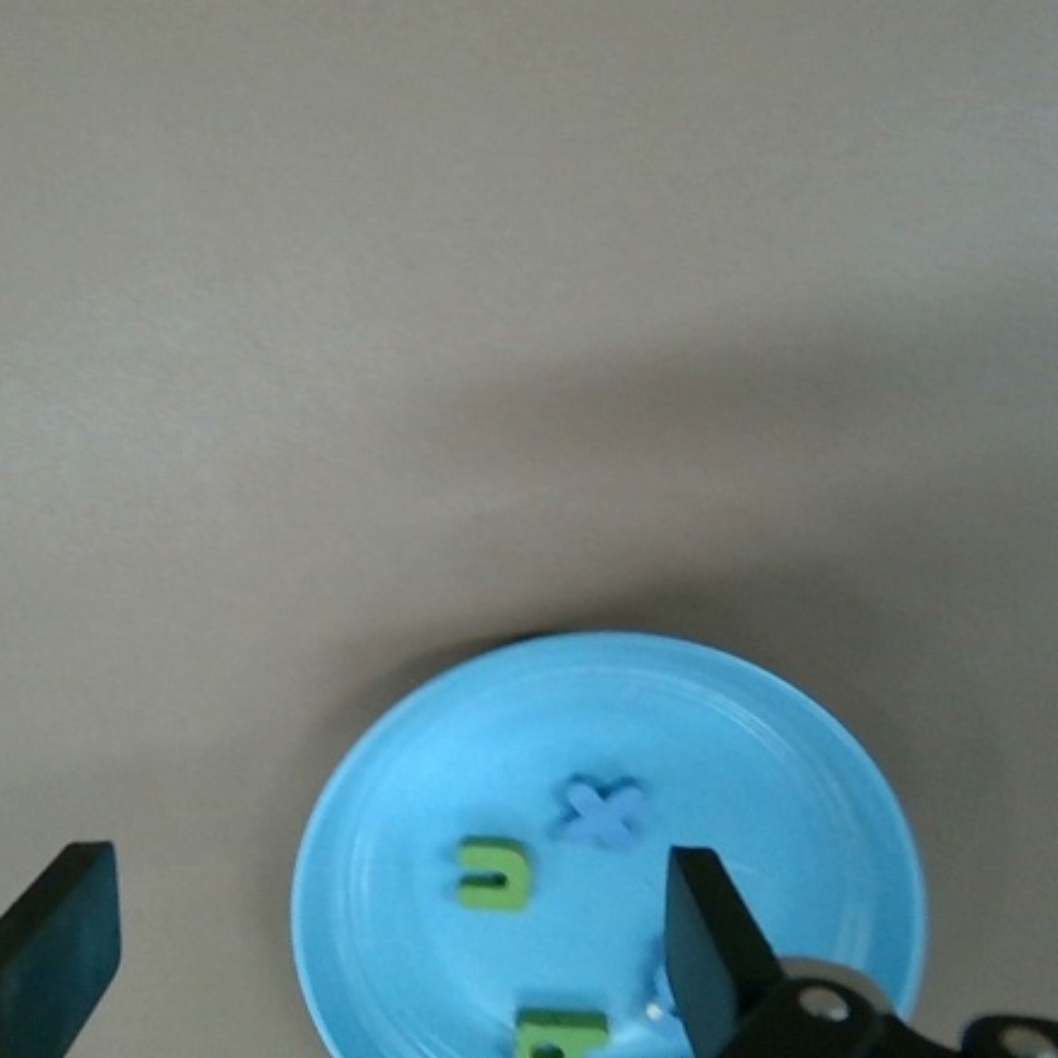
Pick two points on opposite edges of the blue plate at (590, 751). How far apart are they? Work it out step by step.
Real size: about 19.3 cm
Edges: (299, 969), (876, 772)
Size in pixels = sqrt((876 - 299)^2 + (969 - 772)^2) = 610 px
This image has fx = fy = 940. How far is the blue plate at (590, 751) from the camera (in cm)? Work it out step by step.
Depth = focal length * real size / size in pixels = 940 * 19.3 / 610 = 29.7 cm
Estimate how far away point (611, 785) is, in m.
0.309
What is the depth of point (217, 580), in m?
0.311
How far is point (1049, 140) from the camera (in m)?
0.274
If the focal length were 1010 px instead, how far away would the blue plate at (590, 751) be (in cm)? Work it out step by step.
Depth = focal length * real size / size in pixels = 1010 * 19.3 / 610 = 32.0 cm
